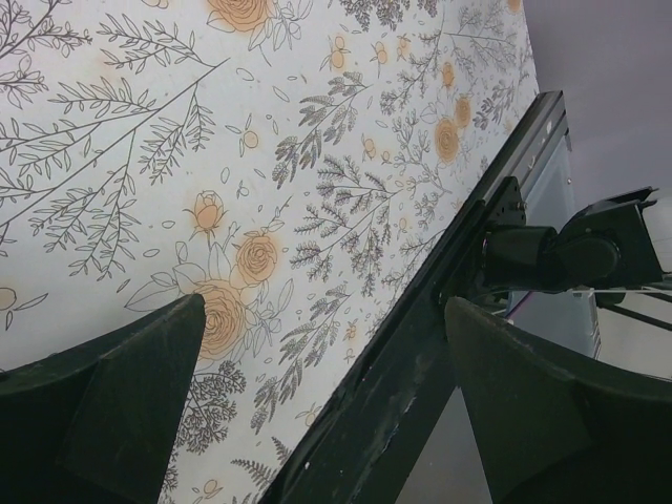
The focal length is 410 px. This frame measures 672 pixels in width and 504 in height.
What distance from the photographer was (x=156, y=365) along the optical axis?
109 millimetres

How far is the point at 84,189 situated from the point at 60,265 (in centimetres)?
3.2

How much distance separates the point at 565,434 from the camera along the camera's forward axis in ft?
0.24

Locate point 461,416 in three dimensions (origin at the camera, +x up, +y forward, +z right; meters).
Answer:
(-0.164, 0.418, 0.136)

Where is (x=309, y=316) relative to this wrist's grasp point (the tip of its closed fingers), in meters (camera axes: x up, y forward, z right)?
(-0.020, 0.112, -0.010)

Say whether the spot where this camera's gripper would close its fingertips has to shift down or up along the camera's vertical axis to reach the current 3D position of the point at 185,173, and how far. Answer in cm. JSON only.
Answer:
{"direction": "up", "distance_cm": 5.8}

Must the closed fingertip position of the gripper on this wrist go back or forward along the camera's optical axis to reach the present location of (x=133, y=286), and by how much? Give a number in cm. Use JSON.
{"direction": "forward", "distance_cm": 3.5}

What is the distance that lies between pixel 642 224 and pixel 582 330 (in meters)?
0.50

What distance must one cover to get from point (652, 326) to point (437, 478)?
209.0 cm

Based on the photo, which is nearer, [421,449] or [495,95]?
[421,449]

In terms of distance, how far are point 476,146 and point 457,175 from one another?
1.84 inches

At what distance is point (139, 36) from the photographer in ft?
0.58

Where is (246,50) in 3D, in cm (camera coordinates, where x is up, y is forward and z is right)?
(10.8, 21.6, -4.3)

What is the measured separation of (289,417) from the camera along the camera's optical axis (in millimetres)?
255

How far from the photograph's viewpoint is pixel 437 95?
0.35m

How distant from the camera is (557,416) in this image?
7.7cm

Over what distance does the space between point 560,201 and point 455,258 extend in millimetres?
316

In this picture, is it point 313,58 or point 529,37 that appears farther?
point 529,37

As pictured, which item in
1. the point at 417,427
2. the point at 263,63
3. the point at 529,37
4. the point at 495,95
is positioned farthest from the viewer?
the point at 529,37

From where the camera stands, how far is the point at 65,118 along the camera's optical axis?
0.16 meters

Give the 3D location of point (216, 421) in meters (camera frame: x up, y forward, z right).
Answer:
(-0.089, 0.219, -0.059)

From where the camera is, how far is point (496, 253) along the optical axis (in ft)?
1.31

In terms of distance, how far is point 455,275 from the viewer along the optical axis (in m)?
0.38

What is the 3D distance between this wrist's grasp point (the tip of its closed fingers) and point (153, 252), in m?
0.09

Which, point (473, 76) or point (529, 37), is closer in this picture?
point (473, 76)

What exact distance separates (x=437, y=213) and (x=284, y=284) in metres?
0.18

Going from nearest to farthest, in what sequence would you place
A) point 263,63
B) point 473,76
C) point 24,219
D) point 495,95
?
point 24,219, point 263,63, point 473,76, point 495,95
